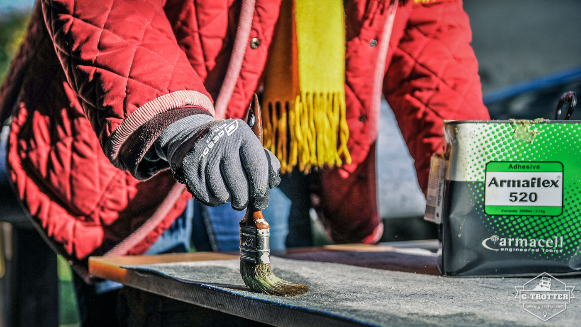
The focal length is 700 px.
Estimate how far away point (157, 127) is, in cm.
80.2
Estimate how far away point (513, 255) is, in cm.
85.7
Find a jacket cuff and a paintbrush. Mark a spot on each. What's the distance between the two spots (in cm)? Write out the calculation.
Jacket cuff: pixel (150, 115), depth ≈ 82.2 cm
Paintbrush: pixel (261, 238), depth ≈ 76.3 cm
Gap across the image ≈ 19.3 cm
Depth gap = 82.2 − 76.3 = 5.9 cm
Distance = √(gap across the image² + depth gap²) = √(19.3² + 5.9²) = 20.2 cm
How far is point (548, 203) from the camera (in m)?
0.853
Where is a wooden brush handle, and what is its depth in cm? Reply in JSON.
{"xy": [257, 130], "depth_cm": 77.7}
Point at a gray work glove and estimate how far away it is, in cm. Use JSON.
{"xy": [220, 161], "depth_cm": 74.8}
